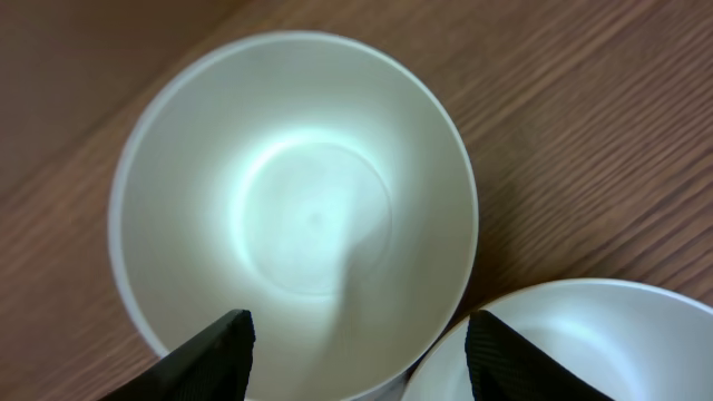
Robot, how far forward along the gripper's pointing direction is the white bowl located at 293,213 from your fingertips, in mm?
128 millimeters or so.
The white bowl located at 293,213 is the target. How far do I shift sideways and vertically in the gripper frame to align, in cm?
It's 3.8 centimeters left and 3.0 centimeters down in the gripper's frame.
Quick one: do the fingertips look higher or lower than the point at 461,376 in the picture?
In the picture, the fingertips appear higher than the point at 461,376.
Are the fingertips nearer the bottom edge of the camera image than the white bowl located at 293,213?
Yes.
